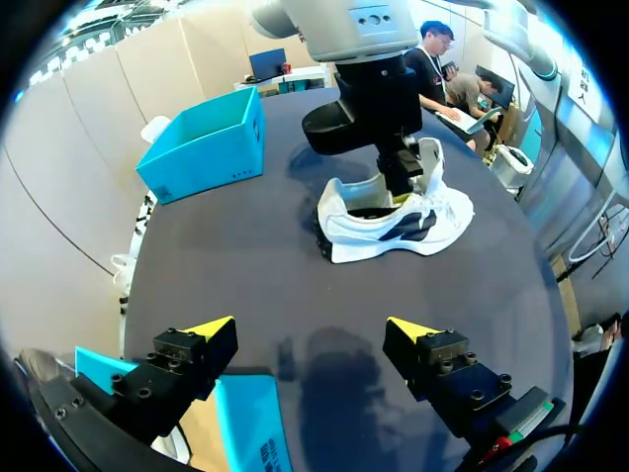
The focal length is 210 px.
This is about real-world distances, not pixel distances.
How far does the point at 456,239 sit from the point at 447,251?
0.125 feet

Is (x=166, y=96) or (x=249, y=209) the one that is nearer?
(x=249, y=209)

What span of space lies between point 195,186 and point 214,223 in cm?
13.5

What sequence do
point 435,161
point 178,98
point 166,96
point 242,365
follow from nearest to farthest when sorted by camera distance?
point 435,161 → point 242,365 → point 166,96 → point 178,98

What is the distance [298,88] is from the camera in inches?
57.96

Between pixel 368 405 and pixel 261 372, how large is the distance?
0.15 meters

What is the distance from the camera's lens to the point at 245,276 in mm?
322

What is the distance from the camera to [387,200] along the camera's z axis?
311 mm

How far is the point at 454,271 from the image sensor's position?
0.29 m

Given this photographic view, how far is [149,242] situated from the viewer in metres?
0.39

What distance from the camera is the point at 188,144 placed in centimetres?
34.8

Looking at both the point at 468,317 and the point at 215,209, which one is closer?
the point at 468,317

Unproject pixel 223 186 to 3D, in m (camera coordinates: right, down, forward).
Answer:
(-0.220, -0.120, 0.461)

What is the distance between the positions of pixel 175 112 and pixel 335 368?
2.72m

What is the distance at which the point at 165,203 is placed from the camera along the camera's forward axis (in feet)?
1.49

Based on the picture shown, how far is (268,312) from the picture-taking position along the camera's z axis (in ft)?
0.94

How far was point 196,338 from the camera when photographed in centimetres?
6.8

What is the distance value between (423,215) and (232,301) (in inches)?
12.34

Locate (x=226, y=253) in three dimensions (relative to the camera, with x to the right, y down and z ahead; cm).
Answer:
(-15.6, 3.1, 35.0)

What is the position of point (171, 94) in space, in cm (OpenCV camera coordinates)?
(-160.5, -161.8, 153.4)

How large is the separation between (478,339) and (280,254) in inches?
14.04

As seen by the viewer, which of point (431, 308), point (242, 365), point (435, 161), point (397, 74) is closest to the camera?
point (397, 74)

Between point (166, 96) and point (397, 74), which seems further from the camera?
point (166, 96)
